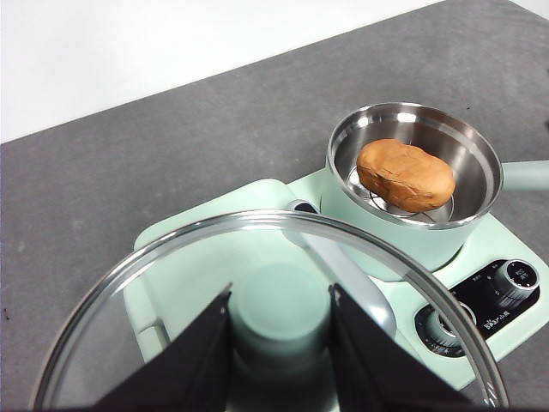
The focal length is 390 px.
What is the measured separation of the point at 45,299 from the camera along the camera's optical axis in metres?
0.417

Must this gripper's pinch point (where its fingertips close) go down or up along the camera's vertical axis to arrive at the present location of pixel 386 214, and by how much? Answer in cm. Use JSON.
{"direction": "up", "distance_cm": 2.3}

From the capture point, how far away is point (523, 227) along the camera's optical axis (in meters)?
0.485

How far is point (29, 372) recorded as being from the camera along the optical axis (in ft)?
1.221

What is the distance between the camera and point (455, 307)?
157 mm

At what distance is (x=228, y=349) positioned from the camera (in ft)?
0.329

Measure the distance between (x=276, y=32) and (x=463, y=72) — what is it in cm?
33.5

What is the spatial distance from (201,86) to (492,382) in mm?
617

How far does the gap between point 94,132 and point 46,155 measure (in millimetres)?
72

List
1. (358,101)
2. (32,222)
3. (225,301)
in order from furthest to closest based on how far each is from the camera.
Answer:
(358,101)
(32,222)
(225,301)

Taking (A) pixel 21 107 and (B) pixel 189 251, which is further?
(A) pixel 21 107

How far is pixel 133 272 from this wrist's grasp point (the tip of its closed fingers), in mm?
68

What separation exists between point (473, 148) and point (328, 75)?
36.1 cm

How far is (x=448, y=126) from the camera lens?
1.287 feet

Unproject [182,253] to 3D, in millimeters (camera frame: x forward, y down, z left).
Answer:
(193, 23, 49)

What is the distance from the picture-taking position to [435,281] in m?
0.164

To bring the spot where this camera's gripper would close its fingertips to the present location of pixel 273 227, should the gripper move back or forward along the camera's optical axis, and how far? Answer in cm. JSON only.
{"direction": "forward", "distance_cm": 5.3}

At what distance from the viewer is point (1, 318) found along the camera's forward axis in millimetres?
403

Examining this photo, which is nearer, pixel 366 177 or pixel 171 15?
pixel 366 177

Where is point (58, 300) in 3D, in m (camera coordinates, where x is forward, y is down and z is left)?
(0.416, 0.100, 0.236)

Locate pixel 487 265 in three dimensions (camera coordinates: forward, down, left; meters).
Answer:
(0.384, 0.058, -0.203)

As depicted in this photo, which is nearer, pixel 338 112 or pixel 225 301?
pixel 225 301

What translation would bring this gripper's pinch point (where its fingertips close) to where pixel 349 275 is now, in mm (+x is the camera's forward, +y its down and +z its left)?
(176, 24, -52)

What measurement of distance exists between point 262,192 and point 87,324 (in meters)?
0.268

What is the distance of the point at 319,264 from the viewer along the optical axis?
0.305 m

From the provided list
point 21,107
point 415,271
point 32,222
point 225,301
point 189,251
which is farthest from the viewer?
point 21,107

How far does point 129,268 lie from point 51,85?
19.83 inches
